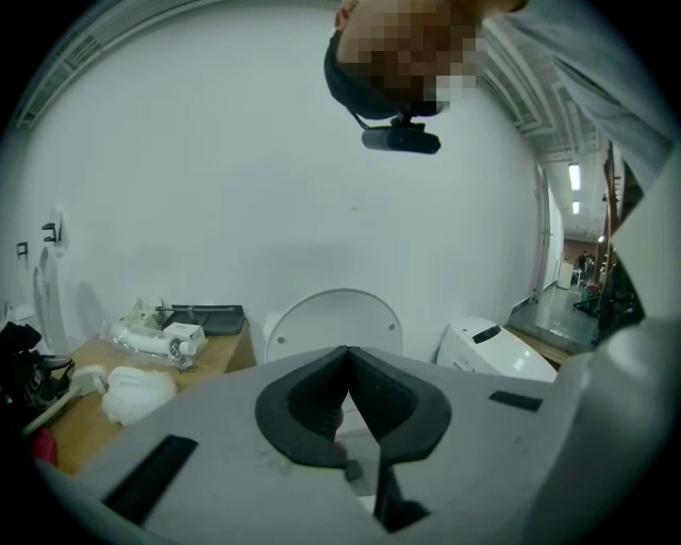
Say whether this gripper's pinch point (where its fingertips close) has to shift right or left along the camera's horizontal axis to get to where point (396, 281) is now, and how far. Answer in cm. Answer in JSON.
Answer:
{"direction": "right", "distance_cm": 21.3}

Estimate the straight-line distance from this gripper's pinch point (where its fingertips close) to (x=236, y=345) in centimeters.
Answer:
41.7

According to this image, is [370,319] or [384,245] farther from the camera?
[384,245]

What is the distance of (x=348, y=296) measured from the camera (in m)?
0.355

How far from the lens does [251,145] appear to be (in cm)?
40.1

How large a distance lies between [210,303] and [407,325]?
2.609 feet

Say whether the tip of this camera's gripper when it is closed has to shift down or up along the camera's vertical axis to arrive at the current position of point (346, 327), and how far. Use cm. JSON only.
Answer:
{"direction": "down", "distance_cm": 7.5}

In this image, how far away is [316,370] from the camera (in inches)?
3.04

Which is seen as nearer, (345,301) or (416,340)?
(345,301)

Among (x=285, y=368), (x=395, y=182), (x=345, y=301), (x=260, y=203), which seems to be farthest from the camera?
(x=395, y=182)

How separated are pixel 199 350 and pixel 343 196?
0.632m

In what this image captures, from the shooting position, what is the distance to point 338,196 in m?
0.514

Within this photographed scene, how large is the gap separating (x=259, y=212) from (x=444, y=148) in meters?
0.885

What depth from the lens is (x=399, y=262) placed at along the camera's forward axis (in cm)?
61.8

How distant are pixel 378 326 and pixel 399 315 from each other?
1.063ft

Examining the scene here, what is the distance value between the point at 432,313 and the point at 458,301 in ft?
0.657

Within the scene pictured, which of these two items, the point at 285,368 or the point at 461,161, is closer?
the point at 285,368

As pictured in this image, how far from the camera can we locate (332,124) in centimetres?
45.6

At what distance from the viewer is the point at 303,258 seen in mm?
519

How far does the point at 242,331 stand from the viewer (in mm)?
435

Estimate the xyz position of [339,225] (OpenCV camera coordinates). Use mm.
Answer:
(-6, -161, 533)

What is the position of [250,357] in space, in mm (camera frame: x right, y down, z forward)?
(-311, 290, 468)

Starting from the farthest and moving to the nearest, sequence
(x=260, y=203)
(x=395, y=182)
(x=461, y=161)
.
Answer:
1. (x=461, y=161)
2. (x=395, y=182)
3. (x=260, y=203)

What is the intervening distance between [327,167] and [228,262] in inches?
17.84

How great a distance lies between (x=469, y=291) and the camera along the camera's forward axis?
0.781 m

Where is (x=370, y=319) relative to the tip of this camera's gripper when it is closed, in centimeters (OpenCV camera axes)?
(6.3, 6.2, 26.7)

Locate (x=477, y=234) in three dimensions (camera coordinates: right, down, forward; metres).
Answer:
(0.761, -0.212, 0.733)
